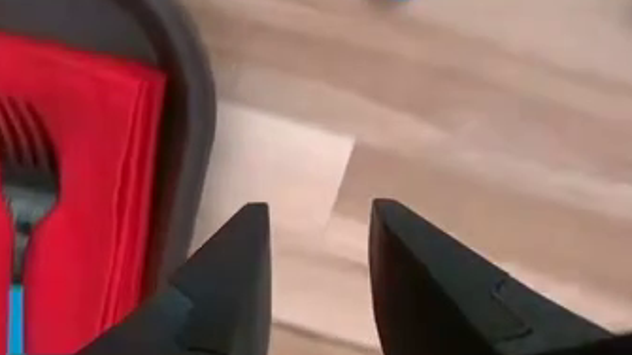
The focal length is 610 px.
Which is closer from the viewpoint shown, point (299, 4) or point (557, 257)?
point (299, 4)

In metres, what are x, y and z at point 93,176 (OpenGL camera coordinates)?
(-0.088, 0.000, -0.235)

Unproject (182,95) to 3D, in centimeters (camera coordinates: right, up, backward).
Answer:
(-4.9, 3.0, -21.8)

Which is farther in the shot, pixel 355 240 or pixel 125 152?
pixel 355 240

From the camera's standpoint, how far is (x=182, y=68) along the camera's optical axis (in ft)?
0.693

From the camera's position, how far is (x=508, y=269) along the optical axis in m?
0.258

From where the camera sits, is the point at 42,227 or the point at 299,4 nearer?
the point at 299,4

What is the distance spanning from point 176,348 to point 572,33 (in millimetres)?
205

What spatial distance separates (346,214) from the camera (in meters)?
0.251

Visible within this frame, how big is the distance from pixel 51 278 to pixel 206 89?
11.3 centimetres

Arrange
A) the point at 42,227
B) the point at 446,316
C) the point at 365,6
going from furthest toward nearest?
the point at 42,227 → the point at 365,6 → the point at 446,316

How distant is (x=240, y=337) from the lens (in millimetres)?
68

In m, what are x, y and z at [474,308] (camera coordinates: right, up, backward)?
(0.017, -0.014, -0.069)

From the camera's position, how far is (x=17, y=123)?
0.231 m

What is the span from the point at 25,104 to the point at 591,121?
214mm

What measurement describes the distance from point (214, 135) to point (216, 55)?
32mm

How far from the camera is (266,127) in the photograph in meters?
0.240

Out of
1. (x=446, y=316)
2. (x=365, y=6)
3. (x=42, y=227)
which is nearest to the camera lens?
(x=446, y=316)

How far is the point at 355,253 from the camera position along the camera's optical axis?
0.258m

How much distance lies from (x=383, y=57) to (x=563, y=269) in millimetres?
111

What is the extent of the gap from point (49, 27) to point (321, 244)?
0.139 m

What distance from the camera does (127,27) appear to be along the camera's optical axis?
0.735ft

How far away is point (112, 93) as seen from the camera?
22.0 centimetres
